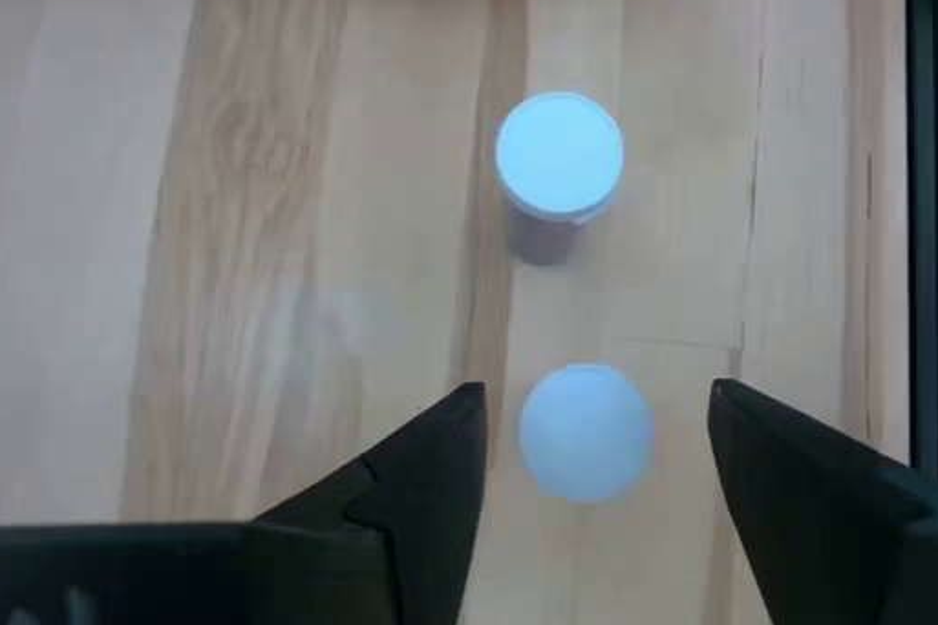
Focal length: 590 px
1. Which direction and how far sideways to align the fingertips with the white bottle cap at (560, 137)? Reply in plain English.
0.7 centimetres to the left, roughly.
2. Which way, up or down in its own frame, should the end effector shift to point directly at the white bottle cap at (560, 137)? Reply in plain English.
To aim directly at the white bottle cap at (560, 137), the end effector must shift, in its own frame, up.
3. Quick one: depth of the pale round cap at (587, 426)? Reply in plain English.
The depth is 11.1 centimetres.
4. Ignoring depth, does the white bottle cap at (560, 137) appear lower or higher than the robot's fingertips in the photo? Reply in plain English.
The white bottle cap at (560, 137) is higher in the photo.
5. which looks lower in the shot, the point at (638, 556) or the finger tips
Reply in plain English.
In the shot, the point at (638, 556) appears lower than the finger tips.
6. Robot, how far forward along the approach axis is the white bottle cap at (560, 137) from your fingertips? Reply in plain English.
Looks like 2.8 centimetres.
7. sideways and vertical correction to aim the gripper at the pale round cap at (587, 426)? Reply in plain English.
It needs 0.2 centimetres to the left and 0.4 centimetres down.
